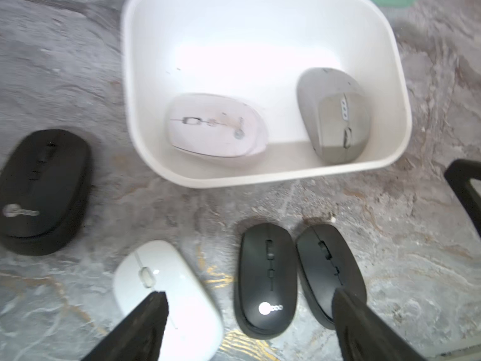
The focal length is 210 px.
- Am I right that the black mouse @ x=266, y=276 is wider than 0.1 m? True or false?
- False.
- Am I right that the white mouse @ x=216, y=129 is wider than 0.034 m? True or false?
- True.
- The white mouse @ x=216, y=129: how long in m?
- 0.099 m.
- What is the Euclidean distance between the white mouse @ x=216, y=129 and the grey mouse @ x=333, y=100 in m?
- 0.118 m.
